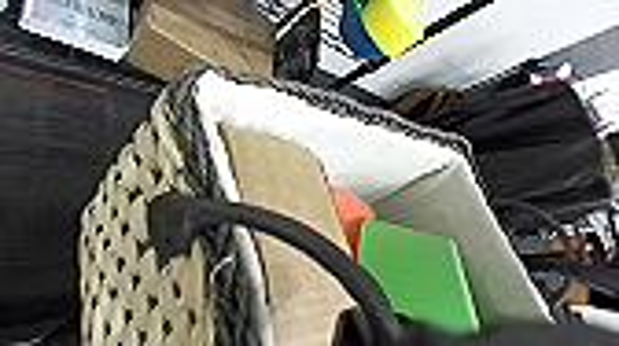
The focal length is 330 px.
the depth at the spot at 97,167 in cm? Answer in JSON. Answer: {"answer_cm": 72.8}
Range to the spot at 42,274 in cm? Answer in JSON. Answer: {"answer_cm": 60.4}
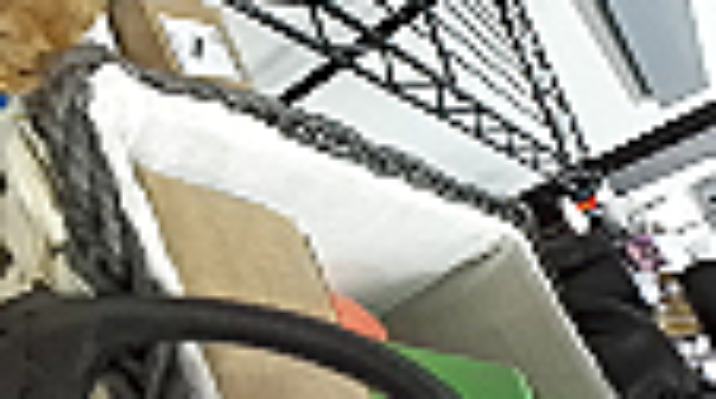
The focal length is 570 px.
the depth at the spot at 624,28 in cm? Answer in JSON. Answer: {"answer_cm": 97.7}
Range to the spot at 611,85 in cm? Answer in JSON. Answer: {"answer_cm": 128.9}
